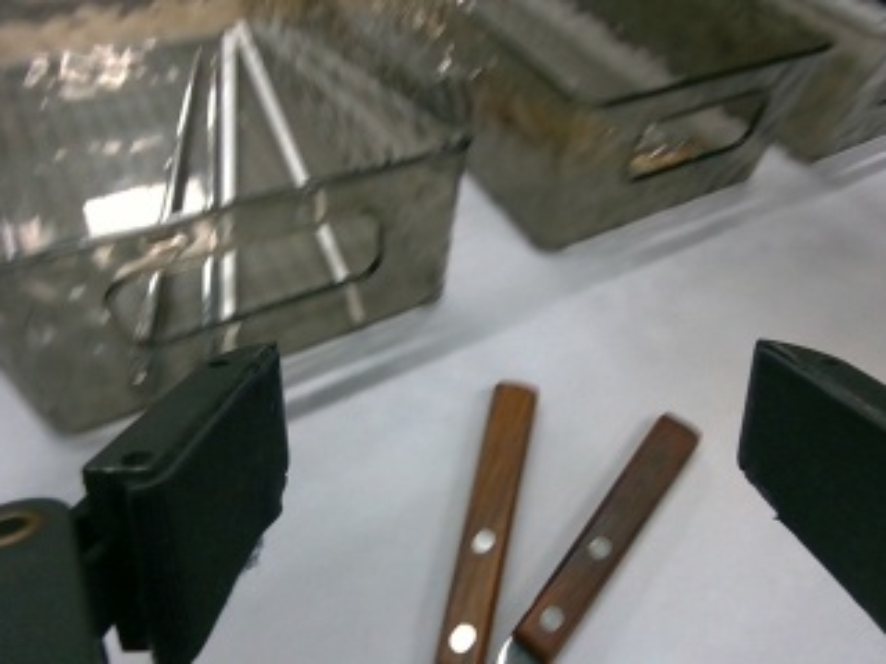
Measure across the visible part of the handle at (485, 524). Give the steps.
True size ≈ 1.3 cm
Endpoints: (466, 521), (509, 529)
Apparent size = √((509 - 466)² + (529 - 521)²) = 44 px
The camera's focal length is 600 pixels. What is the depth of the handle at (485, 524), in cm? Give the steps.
Depth = focal length × true size / apparent size = 600 × 1.3 / 44 = 17.7 cm
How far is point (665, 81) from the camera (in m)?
0.360
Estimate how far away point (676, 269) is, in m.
0.282
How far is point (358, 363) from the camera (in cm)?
22.8
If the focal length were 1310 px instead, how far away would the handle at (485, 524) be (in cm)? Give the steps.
Depth = focal length × true size / apparent size = 1310 × 1.3 / 44 = 38.7 cm
